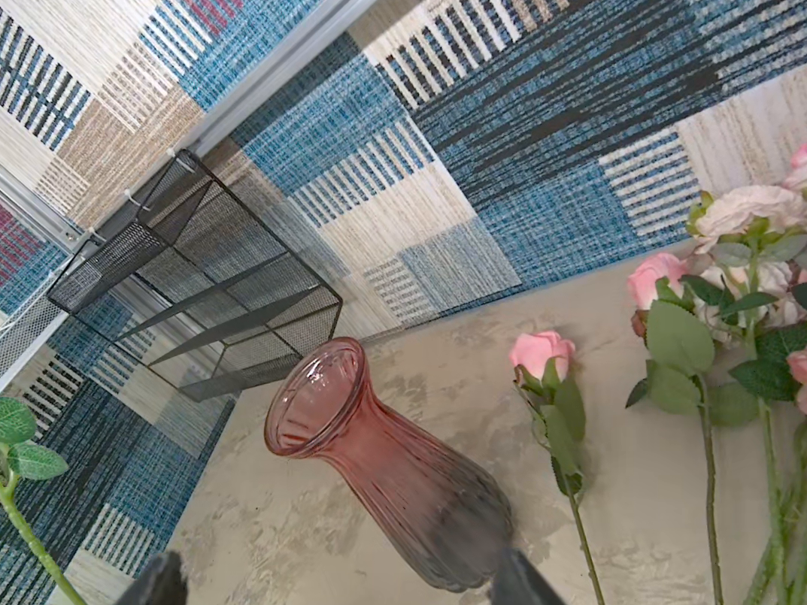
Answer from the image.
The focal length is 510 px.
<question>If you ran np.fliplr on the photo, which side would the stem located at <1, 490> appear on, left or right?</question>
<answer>right</answer>
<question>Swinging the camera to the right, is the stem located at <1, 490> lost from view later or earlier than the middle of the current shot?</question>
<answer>earlier</answer>
